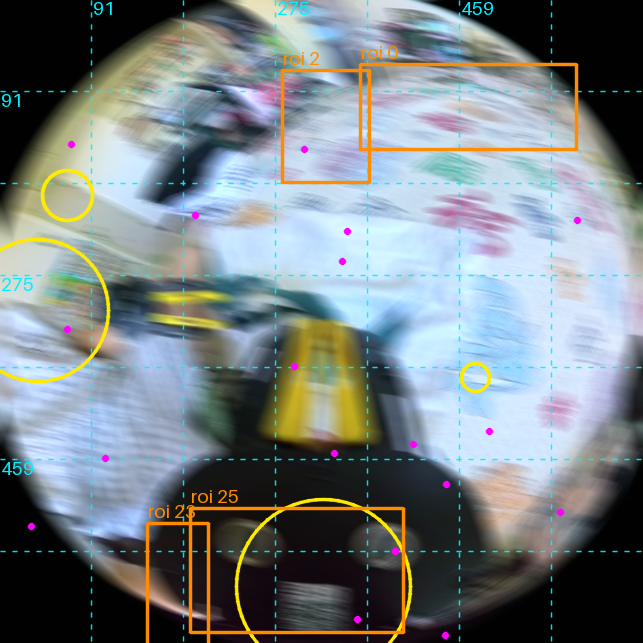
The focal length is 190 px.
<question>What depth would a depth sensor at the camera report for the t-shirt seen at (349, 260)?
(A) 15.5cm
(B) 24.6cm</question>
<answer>(B) 24.6cm</answer>
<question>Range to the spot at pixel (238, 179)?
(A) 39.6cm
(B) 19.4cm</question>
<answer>(A) 39.6cm</answer>
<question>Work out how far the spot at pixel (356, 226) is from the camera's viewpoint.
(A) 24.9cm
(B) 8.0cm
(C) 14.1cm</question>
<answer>(A) 24.9cm</answer>
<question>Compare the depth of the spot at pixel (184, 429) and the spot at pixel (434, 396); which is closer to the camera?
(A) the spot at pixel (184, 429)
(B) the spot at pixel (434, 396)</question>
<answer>(B) the spot at pixel (434, 396)</answer>
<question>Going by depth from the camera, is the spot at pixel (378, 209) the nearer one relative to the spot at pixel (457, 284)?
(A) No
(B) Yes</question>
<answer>(A) No</answer>
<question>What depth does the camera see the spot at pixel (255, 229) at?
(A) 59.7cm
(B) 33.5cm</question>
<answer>(B) 33.5cm</answer>
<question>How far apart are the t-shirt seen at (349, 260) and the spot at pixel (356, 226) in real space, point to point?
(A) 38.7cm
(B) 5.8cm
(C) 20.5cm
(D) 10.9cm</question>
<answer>(B) 5.8cm</answer>
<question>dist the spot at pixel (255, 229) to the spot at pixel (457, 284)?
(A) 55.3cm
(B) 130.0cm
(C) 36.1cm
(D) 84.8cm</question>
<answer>(C) 36.1cm</answer>
